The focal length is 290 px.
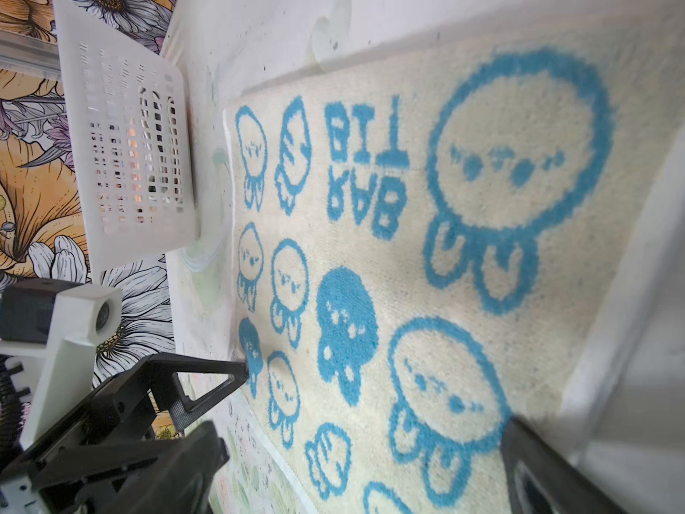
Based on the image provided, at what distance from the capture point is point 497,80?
0.287ft

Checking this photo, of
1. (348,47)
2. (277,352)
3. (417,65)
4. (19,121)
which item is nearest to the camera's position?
(417,65)

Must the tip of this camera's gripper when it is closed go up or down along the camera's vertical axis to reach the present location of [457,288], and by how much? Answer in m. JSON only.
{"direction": "up", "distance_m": 0.044}

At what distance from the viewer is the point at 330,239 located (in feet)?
0.510

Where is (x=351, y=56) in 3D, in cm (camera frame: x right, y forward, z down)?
(0.5, 13.5, -8.4)

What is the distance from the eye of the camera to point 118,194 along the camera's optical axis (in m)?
0.310

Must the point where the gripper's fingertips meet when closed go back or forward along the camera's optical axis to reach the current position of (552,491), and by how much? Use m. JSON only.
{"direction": "back", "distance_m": 0.029}

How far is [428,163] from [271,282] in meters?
0.149

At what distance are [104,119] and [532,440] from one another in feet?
1.296

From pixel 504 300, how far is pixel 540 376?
0.024 meters

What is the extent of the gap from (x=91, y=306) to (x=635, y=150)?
0.829 feet

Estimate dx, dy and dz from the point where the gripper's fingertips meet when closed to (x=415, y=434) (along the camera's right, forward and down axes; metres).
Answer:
(0.027, 0.030, 0.018)

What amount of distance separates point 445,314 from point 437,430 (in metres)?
0.046

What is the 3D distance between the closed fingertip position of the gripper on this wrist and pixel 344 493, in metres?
0.108

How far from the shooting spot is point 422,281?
0.113 m

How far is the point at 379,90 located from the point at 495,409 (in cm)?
12.4

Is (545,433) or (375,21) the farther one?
(375,21)

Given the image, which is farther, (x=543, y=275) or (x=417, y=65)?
(x=417, y=65)

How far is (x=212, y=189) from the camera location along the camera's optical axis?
0.328 metres

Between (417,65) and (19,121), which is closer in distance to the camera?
(417,65)

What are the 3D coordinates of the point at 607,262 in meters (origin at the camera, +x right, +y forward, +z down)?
(0.068, 0.069, 0.001)

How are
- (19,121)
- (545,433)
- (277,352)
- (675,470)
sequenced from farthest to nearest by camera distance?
(19,121), (277,352), (545,433), (675,470)

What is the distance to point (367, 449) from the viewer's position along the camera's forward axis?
0.482 feet

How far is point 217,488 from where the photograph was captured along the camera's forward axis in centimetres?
44.5

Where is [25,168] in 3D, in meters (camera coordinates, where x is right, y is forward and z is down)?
(-0.549, 0.547, -0.144)

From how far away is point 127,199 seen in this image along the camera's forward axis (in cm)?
31.8

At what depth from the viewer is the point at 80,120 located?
0.281 meters
